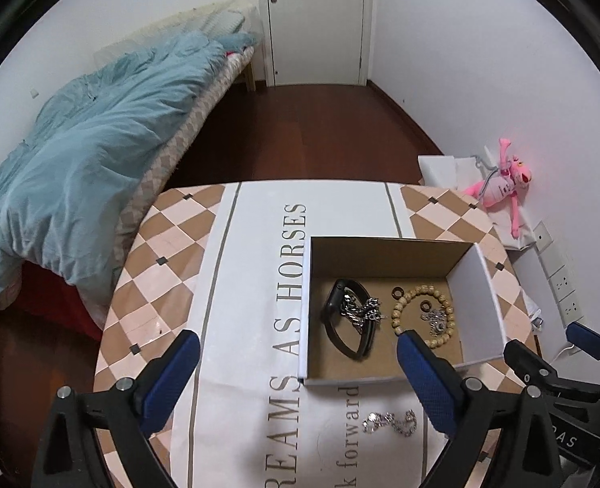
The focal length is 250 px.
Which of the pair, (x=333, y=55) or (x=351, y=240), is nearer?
(x=351, y=240)

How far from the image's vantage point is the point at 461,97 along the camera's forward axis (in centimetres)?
81.4

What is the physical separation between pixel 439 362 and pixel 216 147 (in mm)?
1453

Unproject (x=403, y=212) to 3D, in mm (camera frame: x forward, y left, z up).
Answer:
(330, -147, 47)

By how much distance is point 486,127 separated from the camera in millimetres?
715

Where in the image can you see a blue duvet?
(73,168)

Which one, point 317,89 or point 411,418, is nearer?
point 411,418

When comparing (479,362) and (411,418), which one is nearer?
(479,362)

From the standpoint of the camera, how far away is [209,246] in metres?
0.30

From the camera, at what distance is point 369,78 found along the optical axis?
74.87 inches

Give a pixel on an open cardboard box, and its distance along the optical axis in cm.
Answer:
[475,292], 20.0 cm

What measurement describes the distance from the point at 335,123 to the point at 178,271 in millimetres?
1442

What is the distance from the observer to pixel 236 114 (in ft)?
5.15

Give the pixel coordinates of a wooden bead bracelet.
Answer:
(408, 304)

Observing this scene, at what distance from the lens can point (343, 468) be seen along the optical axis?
149mm

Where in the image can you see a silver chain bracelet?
(391, 421)

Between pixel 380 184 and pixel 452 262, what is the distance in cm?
17.6

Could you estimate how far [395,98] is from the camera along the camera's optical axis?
1.52 m

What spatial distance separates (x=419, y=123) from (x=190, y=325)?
1.60 m

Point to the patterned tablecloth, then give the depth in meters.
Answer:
(246, 268), 0.279 meters

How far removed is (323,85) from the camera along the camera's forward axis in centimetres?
195.8

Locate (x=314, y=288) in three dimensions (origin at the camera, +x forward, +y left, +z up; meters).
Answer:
(0.259, -0.016, -0.047)
